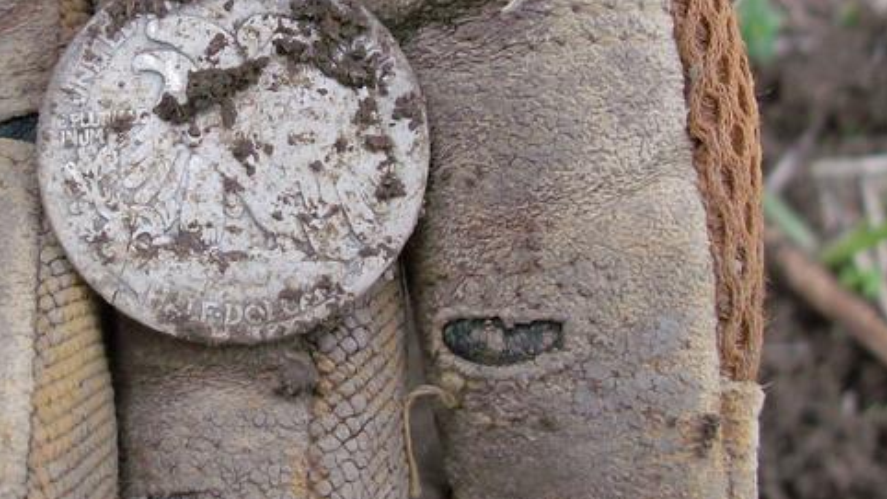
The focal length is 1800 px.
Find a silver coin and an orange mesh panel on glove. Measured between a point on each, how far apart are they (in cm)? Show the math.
Silver coin: at (234, 155), depth ≈ 14.3 cm
Orange mesh panel on glove: at (724, 155), depth ≈ 14.2 cm
Difference across the image ≈ 3.9 cm
Depth difference = 14.3 - 14.2 = 0.1 cm
Straight-line distance = √(difference across the image² + depth difference²) = √(3.9² + 0.1²) = 3.9 cm
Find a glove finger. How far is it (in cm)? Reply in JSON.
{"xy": [578, 319], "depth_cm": 13.9}
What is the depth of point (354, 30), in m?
0.146
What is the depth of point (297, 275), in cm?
14.1
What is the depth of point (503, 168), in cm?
14.3
